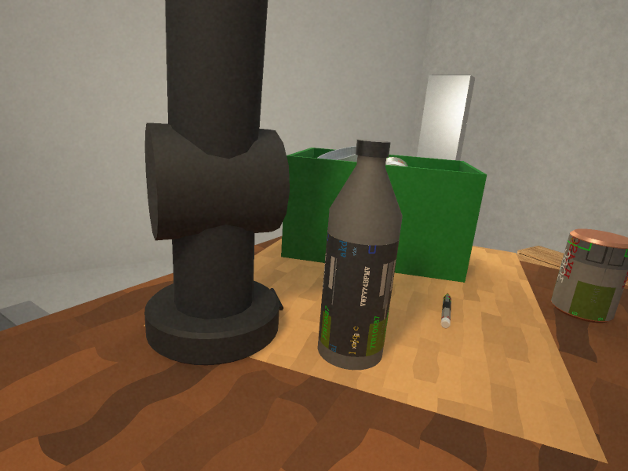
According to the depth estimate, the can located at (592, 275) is 19.4 in from the camera.
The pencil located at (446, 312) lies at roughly 19.1 in from the camera.
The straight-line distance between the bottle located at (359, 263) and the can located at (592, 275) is 13.7 in.
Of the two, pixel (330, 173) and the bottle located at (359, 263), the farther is pixel (330, 173).
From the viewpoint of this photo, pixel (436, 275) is 24.2 in away.
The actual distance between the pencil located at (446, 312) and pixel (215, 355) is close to 11.3 in.
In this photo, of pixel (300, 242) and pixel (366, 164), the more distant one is pixel (300, 242).
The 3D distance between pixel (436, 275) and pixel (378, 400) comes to 12.5 in.
